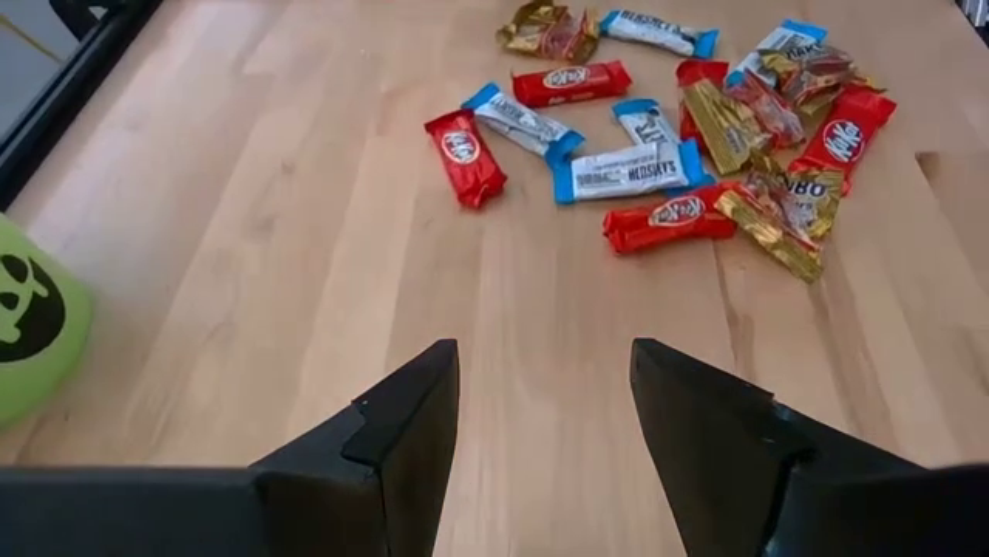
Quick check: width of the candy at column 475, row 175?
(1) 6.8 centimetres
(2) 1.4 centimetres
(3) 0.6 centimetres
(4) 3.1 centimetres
4
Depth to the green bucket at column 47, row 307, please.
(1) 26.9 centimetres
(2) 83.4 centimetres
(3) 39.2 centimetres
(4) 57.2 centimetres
1
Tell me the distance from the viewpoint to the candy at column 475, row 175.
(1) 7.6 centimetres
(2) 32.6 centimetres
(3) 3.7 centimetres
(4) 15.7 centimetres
2
